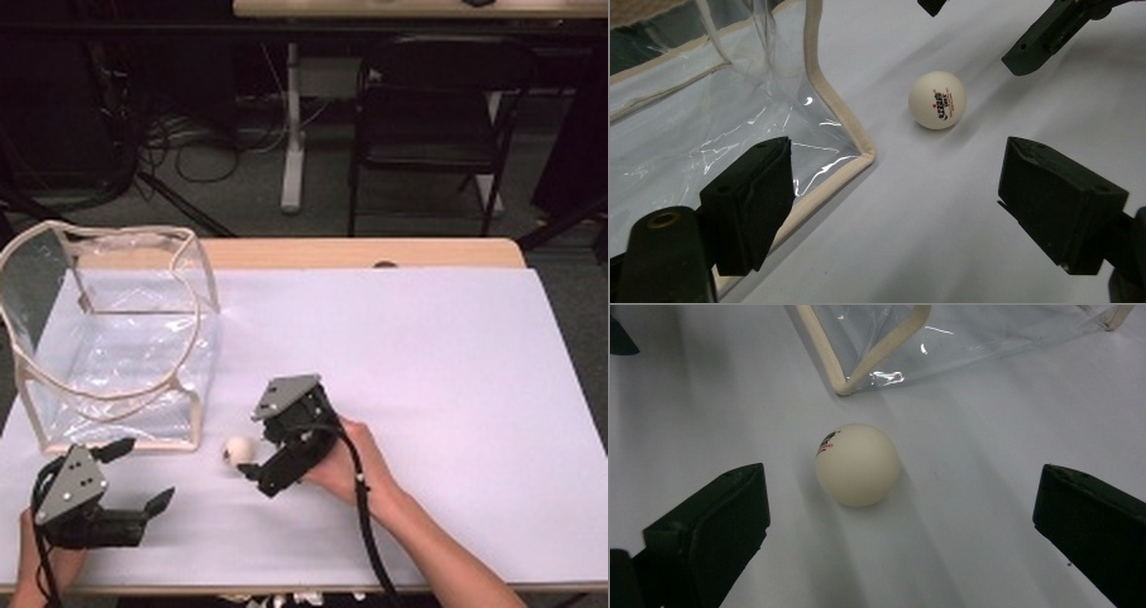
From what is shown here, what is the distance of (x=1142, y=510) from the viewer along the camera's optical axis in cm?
6.3

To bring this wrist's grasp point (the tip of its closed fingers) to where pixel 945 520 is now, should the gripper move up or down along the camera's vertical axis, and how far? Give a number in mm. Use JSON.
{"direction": "down", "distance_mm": 27}

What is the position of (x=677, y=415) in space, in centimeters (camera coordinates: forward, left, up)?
(16.2, 11.9, 2.4)

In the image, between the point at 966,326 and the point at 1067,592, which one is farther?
the point at 966,326

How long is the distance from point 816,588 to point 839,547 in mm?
20

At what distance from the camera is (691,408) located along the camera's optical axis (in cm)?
16.5

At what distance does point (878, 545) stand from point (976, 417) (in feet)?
0.34

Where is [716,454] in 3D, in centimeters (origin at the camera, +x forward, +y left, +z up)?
(15.1, 8.9, 0.1)

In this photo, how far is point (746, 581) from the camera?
122 mm

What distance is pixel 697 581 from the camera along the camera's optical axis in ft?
0.18

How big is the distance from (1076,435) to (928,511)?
11.4 cm

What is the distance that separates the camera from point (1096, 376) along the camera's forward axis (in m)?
0.20

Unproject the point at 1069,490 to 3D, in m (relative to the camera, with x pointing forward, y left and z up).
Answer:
(0.076, -0.053, -0.010)

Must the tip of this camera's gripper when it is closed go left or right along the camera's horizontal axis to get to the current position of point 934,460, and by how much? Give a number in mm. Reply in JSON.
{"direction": "right", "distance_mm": 24}

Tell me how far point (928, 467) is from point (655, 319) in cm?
22.3

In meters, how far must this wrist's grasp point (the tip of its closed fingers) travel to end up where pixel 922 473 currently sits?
0.04

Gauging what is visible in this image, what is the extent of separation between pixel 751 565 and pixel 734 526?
0.232 feet

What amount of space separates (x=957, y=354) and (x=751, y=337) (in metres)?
0.15

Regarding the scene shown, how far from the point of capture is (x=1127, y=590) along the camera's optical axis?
0.211 ft

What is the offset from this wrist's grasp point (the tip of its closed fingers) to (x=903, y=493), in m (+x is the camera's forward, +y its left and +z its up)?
(0.035, -0.005, -0.014)

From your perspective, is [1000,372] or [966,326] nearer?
[1000,372]

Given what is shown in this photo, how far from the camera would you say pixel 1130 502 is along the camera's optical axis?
2.61 inches

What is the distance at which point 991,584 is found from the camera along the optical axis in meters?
0.13

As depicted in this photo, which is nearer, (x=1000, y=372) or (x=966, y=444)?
(x=966, y=444)

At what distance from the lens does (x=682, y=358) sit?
0.18 meters

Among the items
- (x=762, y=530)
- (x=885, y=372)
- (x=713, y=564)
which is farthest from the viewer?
(x=885, y=372)

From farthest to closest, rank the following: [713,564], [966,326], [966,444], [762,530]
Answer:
1. [966,326]
2. [966,444]
3. [762,530]
4. [713,564]
